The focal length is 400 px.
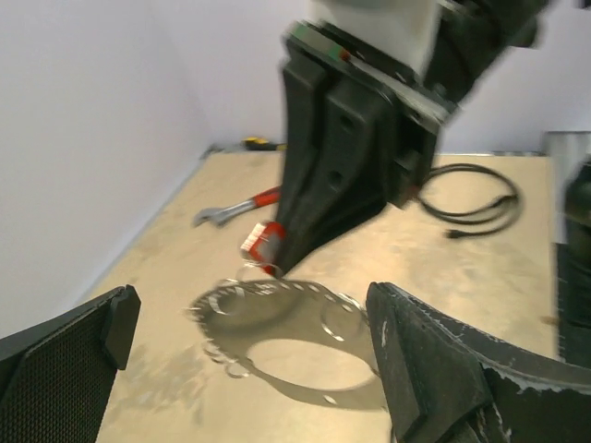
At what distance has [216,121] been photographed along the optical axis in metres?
0.994

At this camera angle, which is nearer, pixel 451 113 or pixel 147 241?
pixel 451 113

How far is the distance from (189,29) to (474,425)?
92.2 cm

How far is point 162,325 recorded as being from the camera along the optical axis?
1.986 ft

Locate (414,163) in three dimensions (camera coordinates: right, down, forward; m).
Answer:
(0.057, -0.028, 0.194)

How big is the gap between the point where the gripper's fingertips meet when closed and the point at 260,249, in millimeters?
58

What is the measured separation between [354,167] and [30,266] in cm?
66.6

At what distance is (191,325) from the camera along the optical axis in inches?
23.29

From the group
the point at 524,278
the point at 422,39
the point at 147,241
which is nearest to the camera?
the point at 422,39

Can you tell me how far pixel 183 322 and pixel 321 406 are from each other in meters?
0.254

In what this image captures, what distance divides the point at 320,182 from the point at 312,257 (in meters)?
0.453

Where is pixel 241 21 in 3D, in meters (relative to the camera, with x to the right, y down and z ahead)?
(-0.108, -0.396, 0.782)

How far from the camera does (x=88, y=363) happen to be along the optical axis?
4.01 inches

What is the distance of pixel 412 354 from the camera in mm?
105

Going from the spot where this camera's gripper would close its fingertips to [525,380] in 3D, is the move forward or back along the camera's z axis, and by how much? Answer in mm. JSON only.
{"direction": "back", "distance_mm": 84}

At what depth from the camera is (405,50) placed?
149 millimetres

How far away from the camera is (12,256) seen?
610 mm

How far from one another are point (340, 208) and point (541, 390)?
0.161m

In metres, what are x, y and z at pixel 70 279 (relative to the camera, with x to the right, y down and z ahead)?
(-0.415, 0.106, 0.706)

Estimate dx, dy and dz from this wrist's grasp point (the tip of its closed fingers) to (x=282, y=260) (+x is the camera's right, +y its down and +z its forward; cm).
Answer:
(0.8, -0.4, 7.0)

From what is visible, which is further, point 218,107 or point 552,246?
point 218,107

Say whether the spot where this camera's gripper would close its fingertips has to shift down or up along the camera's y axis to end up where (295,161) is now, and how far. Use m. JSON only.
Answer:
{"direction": "up", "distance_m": 0.055}

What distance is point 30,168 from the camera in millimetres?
625

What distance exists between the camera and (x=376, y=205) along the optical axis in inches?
8.92

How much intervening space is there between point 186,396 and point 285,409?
0.450 ft

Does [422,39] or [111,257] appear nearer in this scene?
[422,39]

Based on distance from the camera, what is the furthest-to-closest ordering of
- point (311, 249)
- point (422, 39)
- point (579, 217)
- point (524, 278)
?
point (524, 278), point (579, 217), point (311, 249), point (422, 39)
